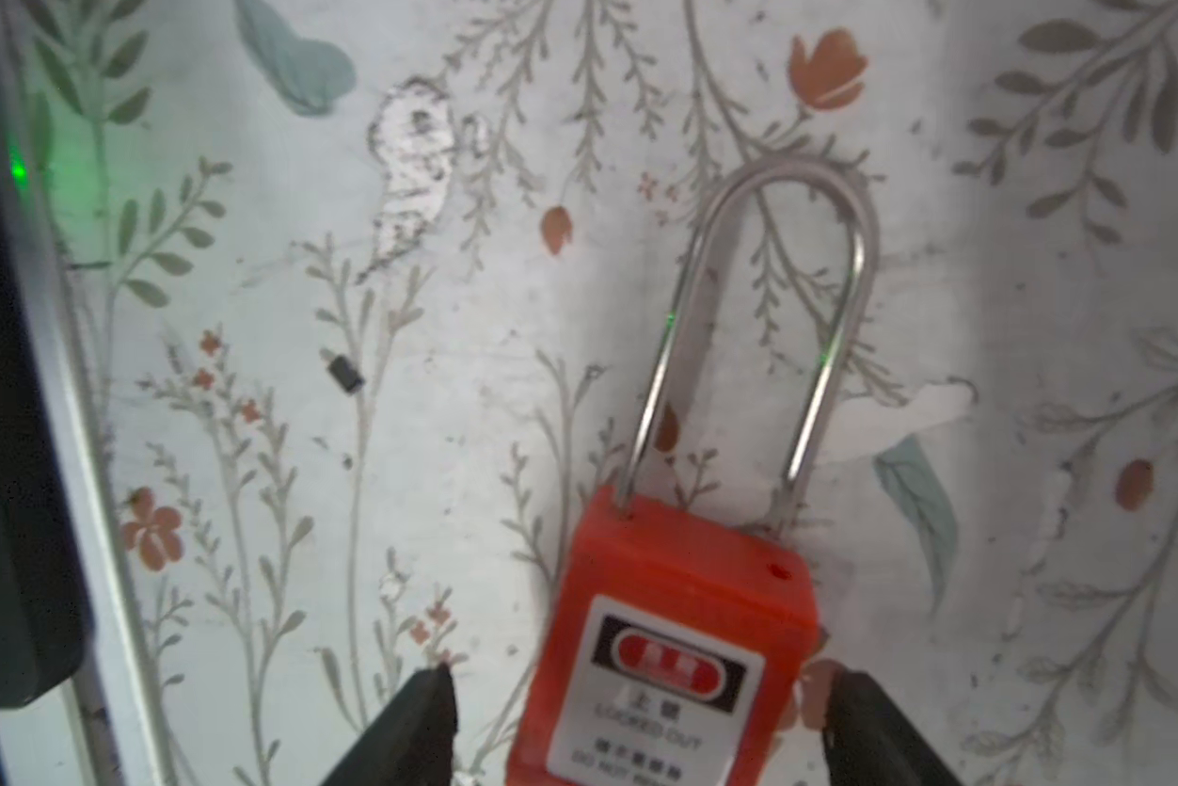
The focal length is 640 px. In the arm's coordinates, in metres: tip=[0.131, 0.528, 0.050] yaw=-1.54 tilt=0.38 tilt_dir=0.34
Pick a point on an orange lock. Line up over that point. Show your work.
Orange lock: pixel (664, 709)
Going straight down, the gripper lands at: (639, 690)
Offset right in the picture ≈ 0.004 m
Offset up in the picture ≈ -0.003 m
Picture right, in the arm's axes = (cos(yaw), sin(yaw)) = (cos(-1.54), sin(-1.54)) = (0.031, -1.000)
Picture up, in the arm's axes = (-sin(yaw), cos(yaw)) = (1.000, 0.031)
Move = offset right · picture right + offset up · picture up = 0.004 · (0.031, -1.000) + (-0.003) · (1.000, 0.031) = (-0.003, -0.004) m
Goal = tip + move = (0.131, 0.528) + (-0.003, -0.004) = (0.128, 0.524) m
Length of the move = √((-0.003)² + (-0.004)²) = 0.005 m
Lined up already (within 0.02 m)? 0.005 < 0.02, so yes
